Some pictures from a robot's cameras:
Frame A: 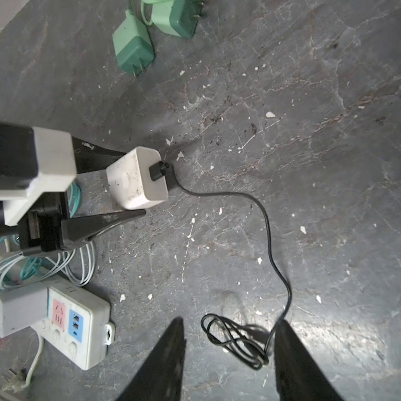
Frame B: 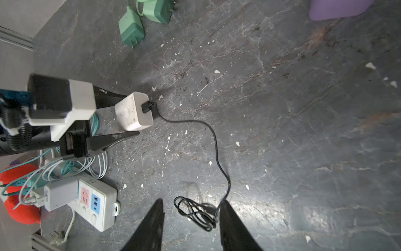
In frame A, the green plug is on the left.
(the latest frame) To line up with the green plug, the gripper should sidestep left.
